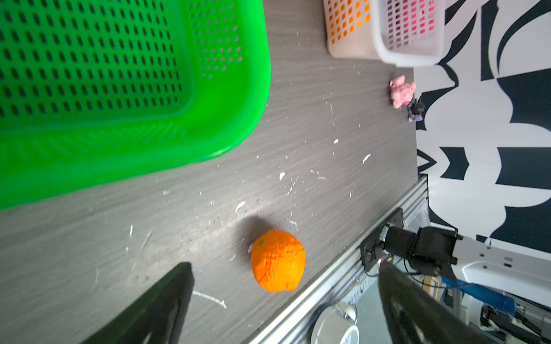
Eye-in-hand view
Input: Where is the green basket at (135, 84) left-right relative to the gripper fingers, and how far?
a: right 5.3 in b: left 5.3 in
Output: b: left 5.3 in
Input: Need the left-right offset of the netted orange wrt the fingertips.
Output: Left 0.1 in.
Input: For this image, determine the depth of the netted orange.
a: 5.1 in b: 28.0 in c: 9.0 in d: 15.8 in
Output: c: 9.0 in
